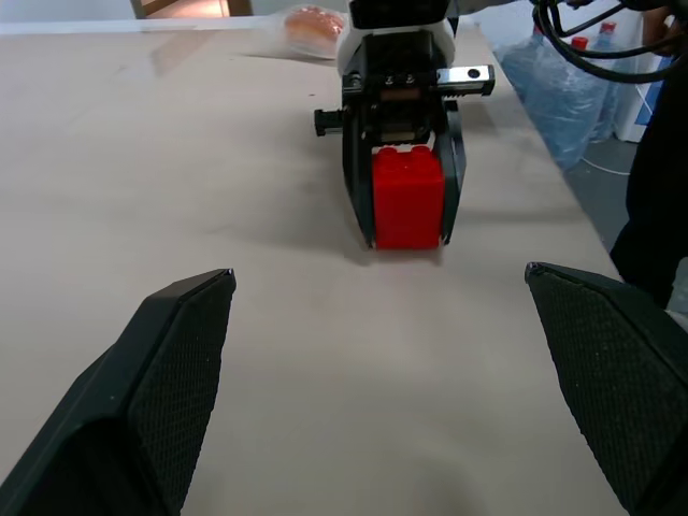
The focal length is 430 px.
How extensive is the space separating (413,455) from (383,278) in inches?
3.27

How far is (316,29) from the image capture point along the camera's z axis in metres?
0.445

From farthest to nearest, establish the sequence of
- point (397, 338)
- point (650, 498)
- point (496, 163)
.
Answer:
point (496, 163), point (397, 338), point (650, 498)

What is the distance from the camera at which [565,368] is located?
0.085 metres

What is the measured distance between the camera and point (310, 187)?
0.255 meters

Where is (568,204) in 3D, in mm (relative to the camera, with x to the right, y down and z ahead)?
(126, -31, 237)

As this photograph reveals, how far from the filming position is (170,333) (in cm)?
6.7

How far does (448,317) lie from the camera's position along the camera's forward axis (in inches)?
6.93

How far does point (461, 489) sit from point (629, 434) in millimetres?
65

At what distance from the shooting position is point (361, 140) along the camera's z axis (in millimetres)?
211

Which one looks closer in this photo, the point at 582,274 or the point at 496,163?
the point at 582,274

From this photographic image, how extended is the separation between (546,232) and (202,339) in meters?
0.192

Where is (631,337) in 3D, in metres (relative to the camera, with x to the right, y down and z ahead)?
(0.046, 0.012, 0.067)

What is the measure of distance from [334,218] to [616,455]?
0.178 m

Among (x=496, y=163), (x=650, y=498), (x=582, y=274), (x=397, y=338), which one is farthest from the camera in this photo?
(x=496, y=163)

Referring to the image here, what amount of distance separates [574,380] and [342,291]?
0.117 m

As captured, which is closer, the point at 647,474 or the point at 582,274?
the point at 647,474

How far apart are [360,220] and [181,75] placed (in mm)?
337

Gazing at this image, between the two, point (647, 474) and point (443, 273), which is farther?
point (443, 273)

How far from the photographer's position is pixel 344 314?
0.588 feet

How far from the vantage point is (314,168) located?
0.891ft

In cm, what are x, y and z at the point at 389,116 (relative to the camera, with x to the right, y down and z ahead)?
(2.3, -7.2, 21.4)

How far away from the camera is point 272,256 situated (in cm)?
20.9
